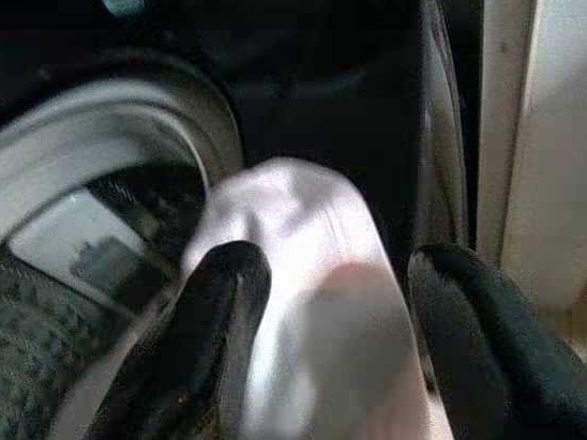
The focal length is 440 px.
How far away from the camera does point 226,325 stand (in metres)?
0.07

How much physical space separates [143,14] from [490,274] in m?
0.36

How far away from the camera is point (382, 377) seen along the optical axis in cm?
9.8

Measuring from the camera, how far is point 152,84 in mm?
401

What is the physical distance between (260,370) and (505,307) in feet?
0.17

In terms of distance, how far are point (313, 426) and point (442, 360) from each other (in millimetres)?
32

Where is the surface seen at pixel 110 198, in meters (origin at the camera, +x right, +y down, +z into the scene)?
(-0.223, -0.026, 0.533)

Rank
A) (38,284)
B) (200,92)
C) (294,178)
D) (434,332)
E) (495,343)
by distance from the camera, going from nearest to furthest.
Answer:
1. (495,343)
2. (434,332)
3. (294,178)
4. (200,92)
5. (38,284)

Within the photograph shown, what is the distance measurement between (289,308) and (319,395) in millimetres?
22

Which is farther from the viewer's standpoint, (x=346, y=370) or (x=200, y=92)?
(x=200, y=92)

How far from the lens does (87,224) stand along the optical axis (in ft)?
1.77

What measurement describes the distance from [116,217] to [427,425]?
53.2cm

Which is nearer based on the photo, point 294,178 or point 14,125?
point 294,178

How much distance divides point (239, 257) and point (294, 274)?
0.03 m

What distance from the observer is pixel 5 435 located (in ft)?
1.74

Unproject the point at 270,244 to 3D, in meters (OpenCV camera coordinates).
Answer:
(-0.006, 0.007, 0.120)

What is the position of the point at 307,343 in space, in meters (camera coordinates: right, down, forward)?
(0.003, 0.029, 0.103)

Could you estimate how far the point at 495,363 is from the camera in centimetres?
6.2

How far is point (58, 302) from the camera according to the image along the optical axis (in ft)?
1.88

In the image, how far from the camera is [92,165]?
48.2 centimetres

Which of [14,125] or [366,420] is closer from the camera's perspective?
[366,420]

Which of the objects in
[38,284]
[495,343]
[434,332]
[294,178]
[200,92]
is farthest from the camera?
[38,284]

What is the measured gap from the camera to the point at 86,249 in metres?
0.57
